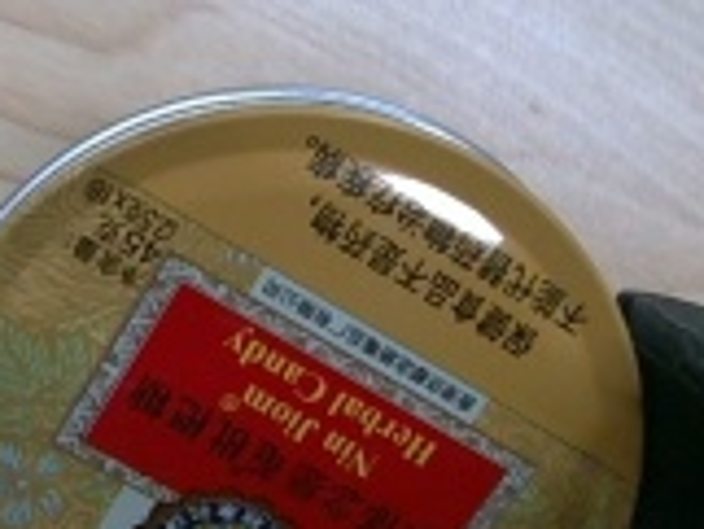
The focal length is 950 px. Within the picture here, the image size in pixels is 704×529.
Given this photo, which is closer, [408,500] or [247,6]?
[408,500]

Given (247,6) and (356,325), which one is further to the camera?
(247,6)

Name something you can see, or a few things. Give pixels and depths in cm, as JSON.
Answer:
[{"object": "round gold candy tin", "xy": [273, 469], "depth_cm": 7.5}]

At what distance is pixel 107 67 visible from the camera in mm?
142

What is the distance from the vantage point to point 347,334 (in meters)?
0.074

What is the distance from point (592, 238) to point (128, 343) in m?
0.104

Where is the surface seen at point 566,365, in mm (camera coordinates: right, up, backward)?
(16, -8, -78)

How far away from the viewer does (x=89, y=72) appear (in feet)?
0.464

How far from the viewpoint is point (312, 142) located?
7.0 centimetres

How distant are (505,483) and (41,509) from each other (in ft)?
0.122

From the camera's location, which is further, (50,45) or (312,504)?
(50,45)

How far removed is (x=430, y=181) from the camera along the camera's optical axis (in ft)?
0.238

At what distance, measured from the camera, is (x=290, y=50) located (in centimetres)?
14.6

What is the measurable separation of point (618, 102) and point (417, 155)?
93 mm

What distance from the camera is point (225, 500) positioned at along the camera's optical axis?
75 millimetres

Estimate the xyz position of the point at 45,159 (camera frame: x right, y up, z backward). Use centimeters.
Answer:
(-4.7, 1.6, -14.2)

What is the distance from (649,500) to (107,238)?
54mm

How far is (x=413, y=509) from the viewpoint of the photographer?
78 mm
